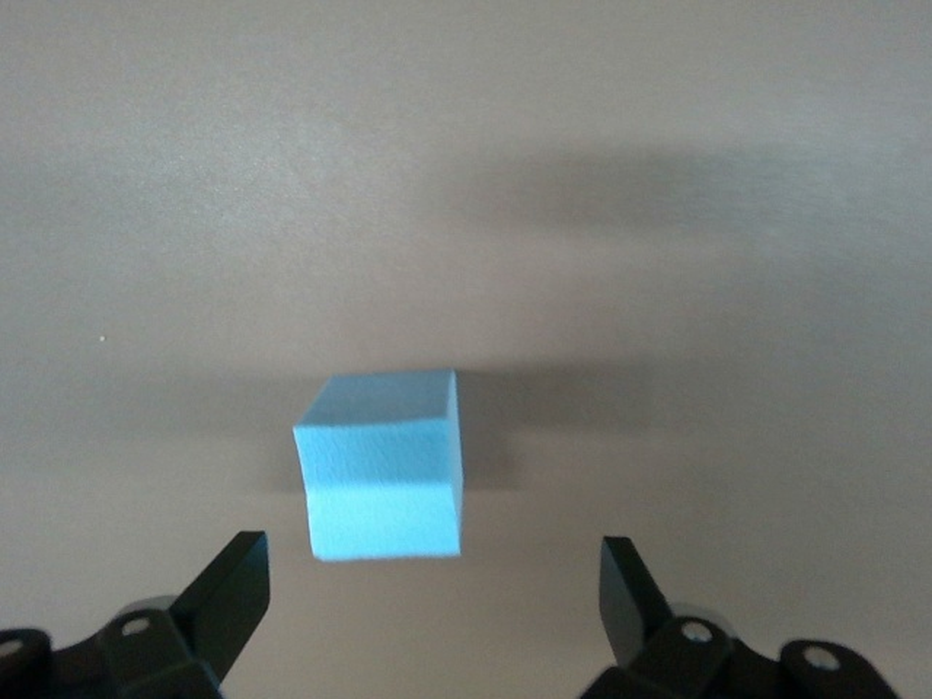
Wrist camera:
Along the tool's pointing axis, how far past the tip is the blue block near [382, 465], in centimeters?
Approx. 5.0 centimeters
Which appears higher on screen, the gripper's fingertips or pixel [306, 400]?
Pixel [306, 400]
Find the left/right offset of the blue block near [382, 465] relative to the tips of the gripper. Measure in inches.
Left 0.9 inches
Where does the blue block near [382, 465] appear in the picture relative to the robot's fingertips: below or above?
Above
